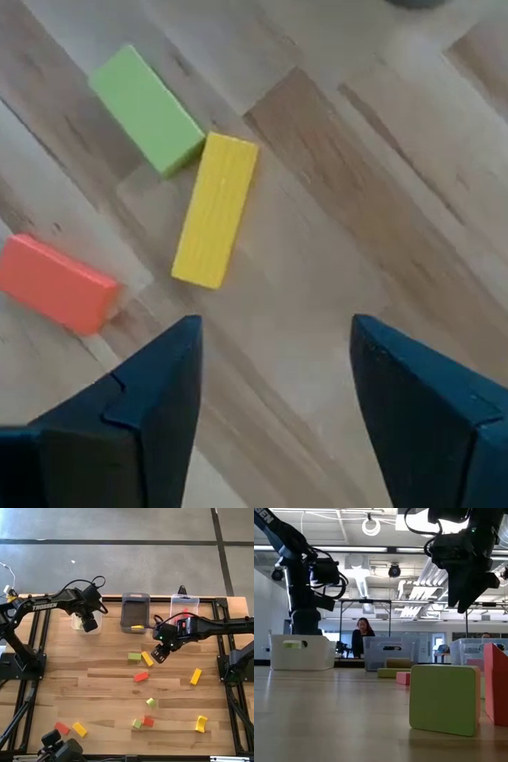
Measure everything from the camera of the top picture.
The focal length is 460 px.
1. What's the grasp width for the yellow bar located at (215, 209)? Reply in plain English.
About 26 mm across.
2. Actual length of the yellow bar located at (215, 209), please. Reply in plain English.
Best guess, 73 mm.
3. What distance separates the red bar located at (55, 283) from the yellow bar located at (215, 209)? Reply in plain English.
Around 91 mm, point to point.
